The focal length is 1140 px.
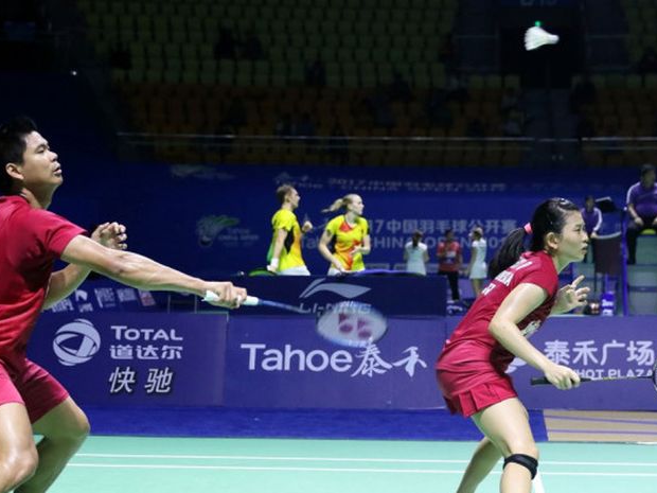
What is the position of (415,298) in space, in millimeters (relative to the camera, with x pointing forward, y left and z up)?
(11333, -866, -514)

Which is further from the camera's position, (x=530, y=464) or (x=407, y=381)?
(x=407, y=381)

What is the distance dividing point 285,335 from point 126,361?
1369mm

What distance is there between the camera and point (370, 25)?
2183 centimetres

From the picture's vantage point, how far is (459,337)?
15.1ft

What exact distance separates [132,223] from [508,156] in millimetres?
5924

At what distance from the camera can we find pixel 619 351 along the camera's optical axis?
9.70 m

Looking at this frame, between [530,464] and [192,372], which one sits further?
[192,372]

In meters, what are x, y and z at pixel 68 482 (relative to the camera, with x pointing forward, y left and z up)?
(6.61, 1.51, -1.37)

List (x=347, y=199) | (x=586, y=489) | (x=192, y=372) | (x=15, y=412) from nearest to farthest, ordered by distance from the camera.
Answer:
(x=15, y=412) → (x=586, y=489) → (x=192, y=372) → (x=347, y=199)

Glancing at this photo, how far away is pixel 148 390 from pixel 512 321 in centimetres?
592

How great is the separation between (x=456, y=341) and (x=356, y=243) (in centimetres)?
747

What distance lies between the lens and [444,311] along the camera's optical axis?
36.9 ft

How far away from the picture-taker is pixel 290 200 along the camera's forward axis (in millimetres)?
11277

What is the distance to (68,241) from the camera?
365 centimetres

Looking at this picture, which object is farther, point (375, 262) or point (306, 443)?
point (375, 262)

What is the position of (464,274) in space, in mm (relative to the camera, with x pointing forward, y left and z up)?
(16748, -1992, -403)

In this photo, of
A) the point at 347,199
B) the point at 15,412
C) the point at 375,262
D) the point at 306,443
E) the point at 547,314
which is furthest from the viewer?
the point at 375,262

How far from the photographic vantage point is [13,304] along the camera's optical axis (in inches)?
150

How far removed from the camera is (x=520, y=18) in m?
23.4

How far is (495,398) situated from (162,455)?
381cm

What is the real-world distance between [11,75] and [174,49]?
4.29m

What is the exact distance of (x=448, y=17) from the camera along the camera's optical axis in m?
22.0
